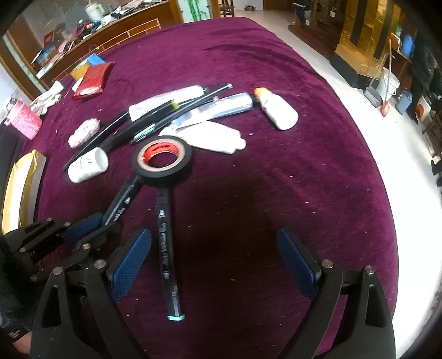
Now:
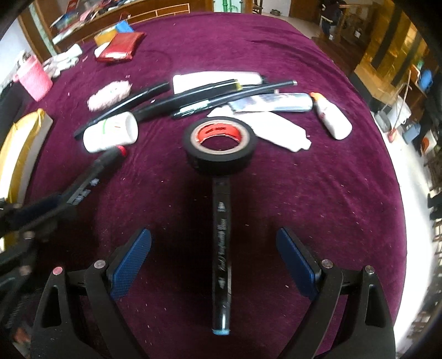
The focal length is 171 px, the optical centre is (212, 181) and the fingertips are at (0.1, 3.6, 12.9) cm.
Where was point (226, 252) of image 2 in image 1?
[168, 249]
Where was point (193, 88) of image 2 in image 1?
[140, 117]
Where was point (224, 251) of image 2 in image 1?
[166, 249]
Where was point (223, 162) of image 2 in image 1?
[164, 177]
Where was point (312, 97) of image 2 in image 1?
[253, 93]
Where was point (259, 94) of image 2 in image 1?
[198, 106]
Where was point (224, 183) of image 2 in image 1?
[165, 193]
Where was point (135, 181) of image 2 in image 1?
[110, 200]
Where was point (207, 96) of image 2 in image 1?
[153, 120]
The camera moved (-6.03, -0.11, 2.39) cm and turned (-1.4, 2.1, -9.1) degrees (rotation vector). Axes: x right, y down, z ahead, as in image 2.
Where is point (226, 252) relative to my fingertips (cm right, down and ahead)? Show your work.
Same point in image 1: (168, 249)
Lens distortion: too large to triangulate
Depth by eye ≈ 11.3 cm
Right of the camera ≈ 1.0 cm
Down from the camera ≈ 5.0 cm
From the fingertips = (right, down, depth) - fingertips = (1.0, 5.0, 11.3) - (0.1, 3.6, 12.9) = (0.9, 1.4, -1.6) cm
Is that point where the fingertips would close? yes
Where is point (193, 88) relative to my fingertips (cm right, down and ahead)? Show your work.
Same point in image 1: (140, 117)
Lens distortion: too large to triangulate
Depth by eye ≈ 15.6 cm
Right of the camera ≈ -2.0 cm
Down from the camera ≈ -9.5 cm
From the fingertips = (right, down, depth) - fingertips = (-2.0, -9.5, 15.6) - (0.1, 3.6, 12.9) = (-2.1, -13.1, 2.7) cm
Is that point where the fingertips would close? no
